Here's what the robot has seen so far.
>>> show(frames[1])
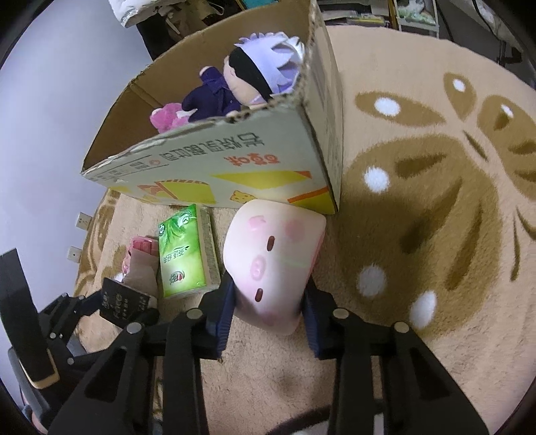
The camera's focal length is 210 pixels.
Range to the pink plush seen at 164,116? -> 18.5 centimeters
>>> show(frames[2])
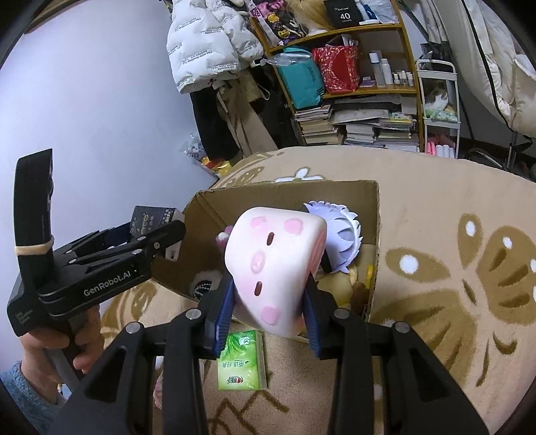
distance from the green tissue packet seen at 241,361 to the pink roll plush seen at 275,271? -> 16.2 centimeters
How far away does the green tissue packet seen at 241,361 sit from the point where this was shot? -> 18.9 centimeters
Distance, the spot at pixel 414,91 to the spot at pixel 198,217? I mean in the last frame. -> 100.1 centimeters
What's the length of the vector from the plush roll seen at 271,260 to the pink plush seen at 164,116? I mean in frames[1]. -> 19.7 centimeters
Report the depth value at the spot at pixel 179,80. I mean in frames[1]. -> 18.8 centimeters
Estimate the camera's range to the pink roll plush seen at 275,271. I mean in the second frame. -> 9.7 centimeters
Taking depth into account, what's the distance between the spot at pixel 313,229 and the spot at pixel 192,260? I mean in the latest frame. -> 23.4 centimeters
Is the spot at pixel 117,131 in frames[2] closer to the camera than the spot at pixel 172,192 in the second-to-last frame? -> No
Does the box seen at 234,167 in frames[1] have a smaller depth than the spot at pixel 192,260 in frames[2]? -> Yes
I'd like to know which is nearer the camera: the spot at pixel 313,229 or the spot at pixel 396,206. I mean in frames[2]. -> The spot at pixel 313,229
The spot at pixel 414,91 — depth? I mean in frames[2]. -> 60.4 centimeters
